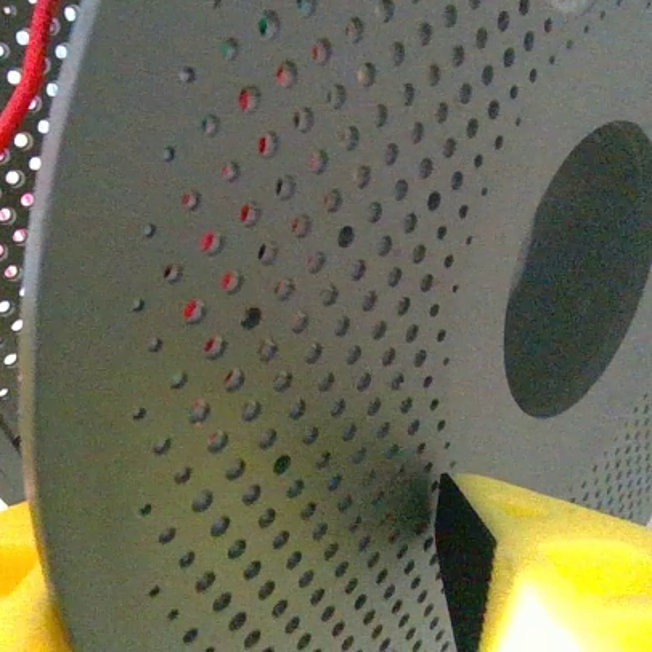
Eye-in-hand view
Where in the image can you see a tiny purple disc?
I can't tell, because I don't see any tiny purple disc.
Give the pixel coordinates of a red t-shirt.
I don't see the red t-shirt anywhere in the frame.
